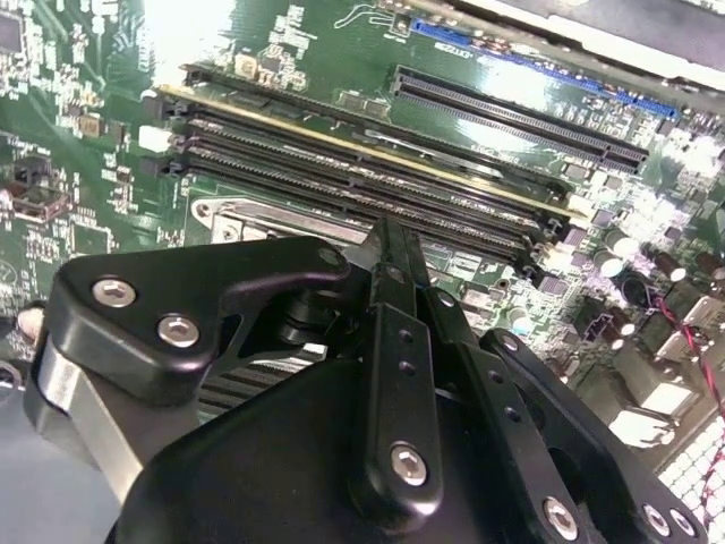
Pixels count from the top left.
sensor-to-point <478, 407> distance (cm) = 8.5
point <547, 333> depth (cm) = 20.3
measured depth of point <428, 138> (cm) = 16.3
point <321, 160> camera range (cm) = 16.8
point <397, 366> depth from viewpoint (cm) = 8.2
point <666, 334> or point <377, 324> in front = point <377, 324>
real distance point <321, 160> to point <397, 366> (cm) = 10.6
